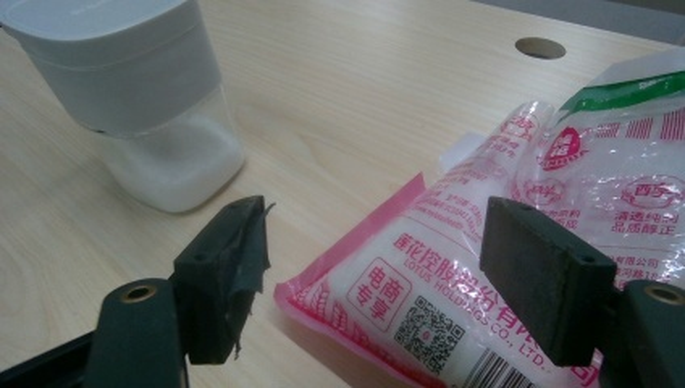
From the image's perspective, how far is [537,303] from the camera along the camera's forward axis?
7.5 centimetres

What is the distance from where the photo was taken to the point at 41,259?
0.675ft

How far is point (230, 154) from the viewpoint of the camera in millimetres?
233

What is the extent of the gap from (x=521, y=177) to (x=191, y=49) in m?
0.176

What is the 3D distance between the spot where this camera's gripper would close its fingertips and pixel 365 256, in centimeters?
5.0

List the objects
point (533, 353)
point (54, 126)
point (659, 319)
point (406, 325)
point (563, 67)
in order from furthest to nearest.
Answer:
point (563, 67) → point (54, 126) → point (406, 325) → point (533, 353) → point (659, 319)

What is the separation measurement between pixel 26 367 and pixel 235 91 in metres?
0.300

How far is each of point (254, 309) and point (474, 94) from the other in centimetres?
25.7

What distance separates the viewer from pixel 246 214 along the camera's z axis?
8.6 cm

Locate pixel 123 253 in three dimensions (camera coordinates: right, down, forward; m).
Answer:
(-0.129, 0.035, 0.206)

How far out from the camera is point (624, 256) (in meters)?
0.132

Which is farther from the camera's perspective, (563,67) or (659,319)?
(563,67)

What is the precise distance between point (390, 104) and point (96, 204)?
234 mm

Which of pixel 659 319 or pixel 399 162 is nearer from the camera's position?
pixel 659 319

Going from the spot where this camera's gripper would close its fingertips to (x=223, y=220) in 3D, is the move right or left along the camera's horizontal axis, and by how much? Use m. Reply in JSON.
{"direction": "left", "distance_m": 0.037}

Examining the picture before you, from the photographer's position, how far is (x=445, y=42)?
38.3cm

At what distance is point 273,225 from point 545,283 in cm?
16.8

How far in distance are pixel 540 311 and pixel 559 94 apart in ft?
0.990

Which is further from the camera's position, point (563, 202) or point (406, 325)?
point (563, 202)

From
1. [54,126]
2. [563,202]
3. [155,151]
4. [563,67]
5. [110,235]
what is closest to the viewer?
[563,202]

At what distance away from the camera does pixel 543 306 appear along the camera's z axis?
73 millimetres

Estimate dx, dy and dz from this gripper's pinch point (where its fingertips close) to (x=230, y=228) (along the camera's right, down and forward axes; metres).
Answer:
(-0.034, 0.001, -0.034)

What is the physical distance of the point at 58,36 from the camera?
0.473ft

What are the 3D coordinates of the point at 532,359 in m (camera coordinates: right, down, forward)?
(0.061, 0.053, 0.111)

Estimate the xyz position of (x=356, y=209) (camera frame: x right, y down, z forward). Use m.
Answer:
(0.009, 0.010, 0.225)

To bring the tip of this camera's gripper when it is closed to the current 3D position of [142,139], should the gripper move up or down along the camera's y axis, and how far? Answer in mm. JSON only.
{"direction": "up", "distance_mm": 35}

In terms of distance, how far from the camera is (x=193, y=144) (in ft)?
0.663
